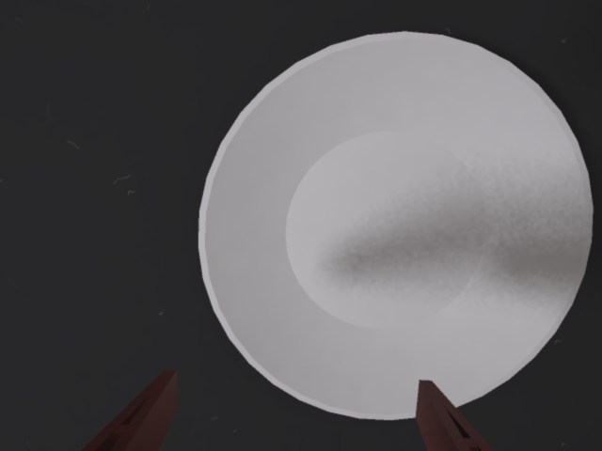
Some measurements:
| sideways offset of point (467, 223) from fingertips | 9 centimeters right. |
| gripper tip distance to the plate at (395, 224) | 11 centimeters. |
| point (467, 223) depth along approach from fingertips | 9 centimeters. |
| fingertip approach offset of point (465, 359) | 8 centimeters. |
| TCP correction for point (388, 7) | 4 centimeters right, 14 centimeters up. |
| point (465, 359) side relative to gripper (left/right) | Right. |
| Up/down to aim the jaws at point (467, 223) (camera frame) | Up. |
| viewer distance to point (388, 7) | 19 centimeters. |
